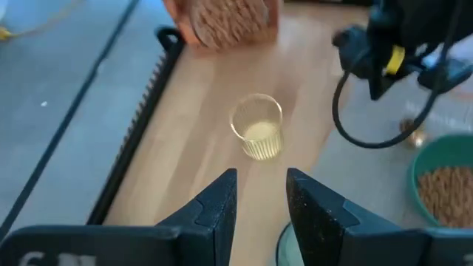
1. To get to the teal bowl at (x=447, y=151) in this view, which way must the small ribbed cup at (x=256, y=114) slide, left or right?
right
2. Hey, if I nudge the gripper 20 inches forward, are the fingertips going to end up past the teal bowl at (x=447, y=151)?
Yes.
